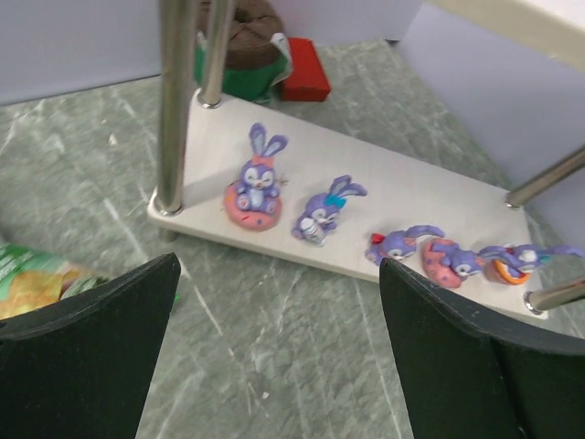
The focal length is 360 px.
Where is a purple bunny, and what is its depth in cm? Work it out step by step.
Location: (523, 260)
Edges: (531, 244), (532, 270)
Span in pixels = sqrt((532 - 531)**2 + (270 - 244)**2) = 26 px
Real span ~ 2.9 cm
Distance = focal length * real span / span in pixels = 360 * 2.9 / 26 = 40.2 cm
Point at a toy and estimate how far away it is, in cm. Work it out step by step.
Location: (317, 219)
Edges: (311, 196), (336, 218)
Span in pixels = sqrt((336 - 311)**2 + (218 - 196)**2) = 33 px
Real span ~ 3.4 cm
Distance = focal length * real span / span in pixels = 360 * 3.4 / 33 = 37.1 cm
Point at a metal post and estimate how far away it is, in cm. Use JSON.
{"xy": [571, 164], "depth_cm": 45.2}
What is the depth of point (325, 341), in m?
0.42
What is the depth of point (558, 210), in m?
0.65
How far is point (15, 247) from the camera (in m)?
0.29
